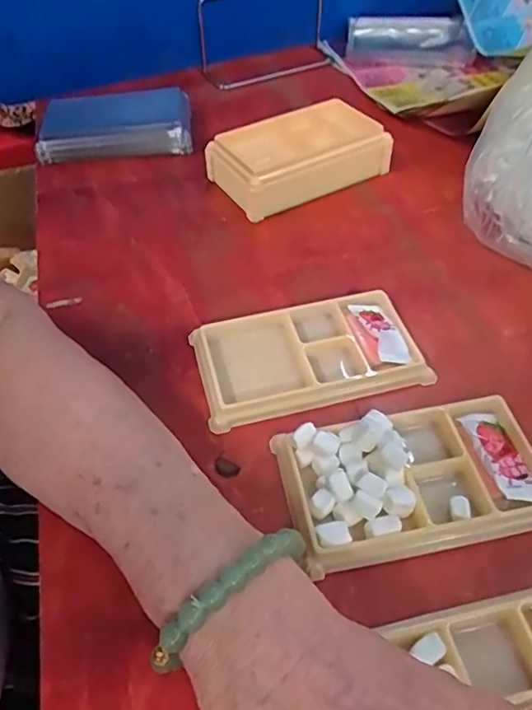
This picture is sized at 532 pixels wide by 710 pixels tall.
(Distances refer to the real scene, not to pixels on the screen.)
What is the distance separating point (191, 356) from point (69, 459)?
130mm

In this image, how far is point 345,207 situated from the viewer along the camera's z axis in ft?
1.486

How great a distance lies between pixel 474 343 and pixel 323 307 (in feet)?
0.332

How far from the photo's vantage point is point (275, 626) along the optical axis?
19.7cm

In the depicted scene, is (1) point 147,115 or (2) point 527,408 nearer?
(2) point 527,408

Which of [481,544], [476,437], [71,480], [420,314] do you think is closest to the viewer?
[71,480]

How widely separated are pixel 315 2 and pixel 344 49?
2.49 inches

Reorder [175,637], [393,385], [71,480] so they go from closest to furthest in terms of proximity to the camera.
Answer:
[175,637] → [71,480] → [393,385]

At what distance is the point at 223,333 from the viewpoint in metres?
0.366

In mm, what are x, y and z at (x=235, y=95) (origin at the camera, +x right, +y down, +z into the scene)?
(-32, -278, 596)

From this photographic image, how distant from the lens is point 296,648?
193 mm

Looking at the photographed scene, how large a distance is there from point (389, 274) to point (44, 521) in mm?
278

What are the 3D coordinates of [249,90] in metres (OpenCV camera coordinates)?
(-0.017, -0.286, 0.602)

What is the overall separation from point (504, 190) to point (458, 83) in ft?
0.890

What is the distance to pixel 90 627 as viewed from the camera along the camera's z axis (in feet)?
0.832

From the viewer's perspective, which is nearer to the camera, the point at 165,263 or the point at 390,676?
the point at 390,676

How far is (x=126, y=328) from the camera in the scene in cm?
37.8

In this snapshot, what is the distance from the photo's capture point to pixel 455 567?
268mm

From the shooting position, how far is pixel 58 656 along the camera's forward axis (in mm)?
245

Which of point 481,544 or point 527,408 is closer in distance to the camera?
point 481,544

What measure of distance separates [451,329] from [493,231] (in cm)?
9.0

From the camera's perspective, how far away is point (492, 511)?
275 mm

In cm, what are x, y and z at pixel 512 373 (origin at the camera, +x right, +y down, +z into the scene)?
(15.0, 1.1, 33.8)
